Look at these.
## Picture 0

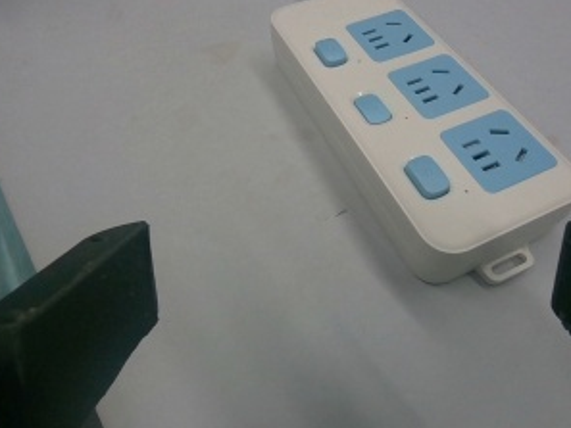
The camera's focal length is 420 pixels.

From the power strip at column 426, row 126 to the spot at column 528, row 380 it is 4.0 inches.
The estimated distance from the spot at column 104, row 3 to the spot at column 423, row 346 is 11.8 inches.
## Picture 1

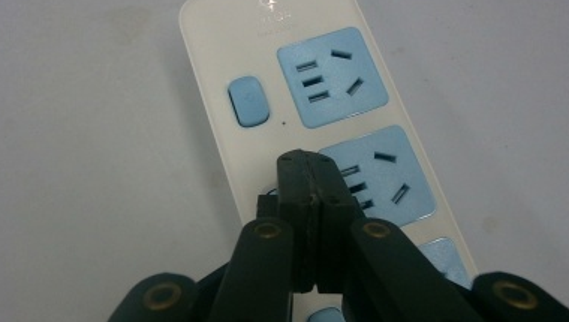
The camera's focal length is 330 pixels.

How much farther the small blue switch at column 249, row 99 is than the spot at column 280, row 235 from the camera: 1.9 inches.
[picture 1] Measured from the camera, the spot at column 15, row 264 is 5.0 inches away.
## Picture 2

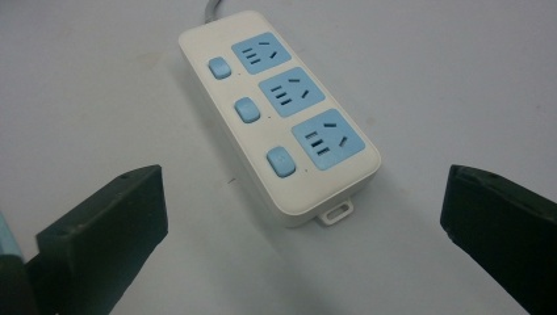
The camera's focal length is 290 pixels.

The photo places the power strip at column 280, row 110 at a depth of 7.1 inches.
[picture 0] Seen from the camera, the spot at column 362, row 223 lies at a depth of 7.0 inches.
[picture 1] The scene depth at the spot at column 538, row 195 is 5.8 inches.
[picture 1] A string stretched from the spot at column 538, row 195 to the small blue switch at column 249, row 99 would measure 5.3 inches.
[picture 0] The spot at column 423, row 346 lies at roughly 5.8 inches from the camera.
